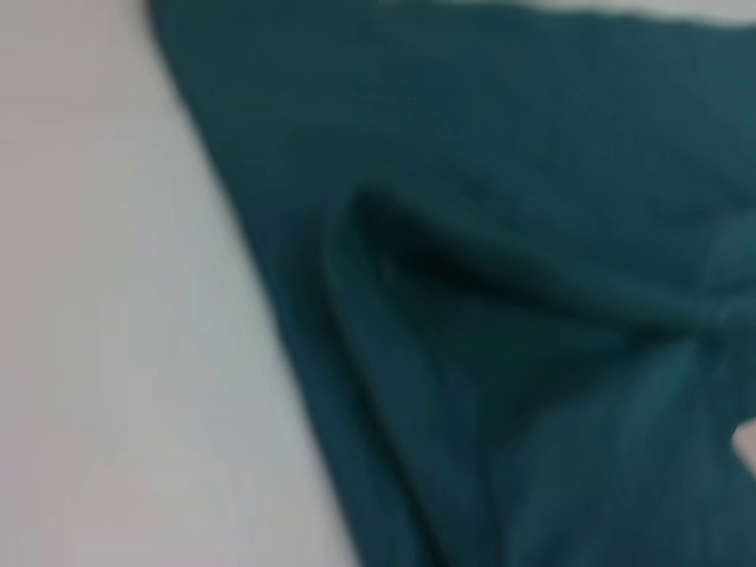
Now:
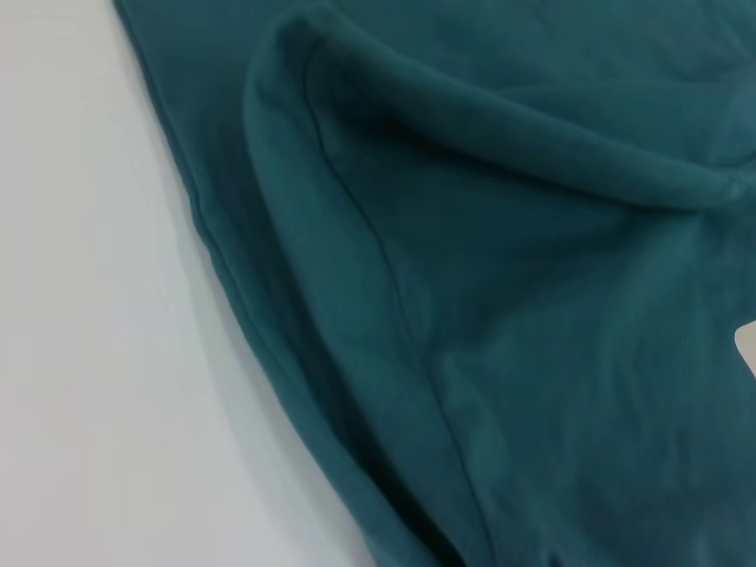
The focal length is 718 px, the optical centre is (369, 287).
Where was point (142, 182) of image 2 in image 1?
[246, 320]
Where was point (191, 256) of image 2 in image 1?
[288, 380]
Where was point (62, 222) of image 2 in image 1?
[186, 355]
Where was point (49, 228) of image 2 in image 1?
[176, 360]
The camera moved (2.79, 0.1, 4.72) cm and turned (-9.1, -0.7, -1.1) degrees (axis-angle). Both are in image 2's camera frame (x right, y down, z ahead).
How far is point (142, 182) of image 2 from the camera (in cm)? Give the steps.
Same point in image 1: (246, 320)
Lens distortion: small
Without the rotation = (246, 320) rotated by (9.1, 0.7, 1.1) degrees = (255, 203)
Shift in x = 255 − 142 = 113 px
Pixels from centre = 255 − 369 = -114 px
Depth = (focal length × move right − pixels from centre × move ahead) ÷ shift = (718 × 2.79 − (-114) × 4.72) ÷ 113 = (2003.22 − (-538.08)) ÷ 113 = 2541.3 ÷ 113 = 22.5 cm
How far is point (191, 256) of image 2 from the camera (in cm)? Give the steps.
Same point in image 1: (288, 380)
Lens distortion: small
Without the rotation = (288, 380) rotated by (9.1, 0.7, 1.1) degrees = (297, 264)
Shift in x = 297 − 191 = 106 px
Pixels from centre = 297 − 369 = -72 px
Depth = (focal length × move right − pixels from centre × move ahead) ÷ shift = (718 × 2.79 − (-72) × 4.72) ÷ 106 = (2003.22 − (-339.84)) ÷ 106 = 2343.06 ÷ 106 = 22.1 cm
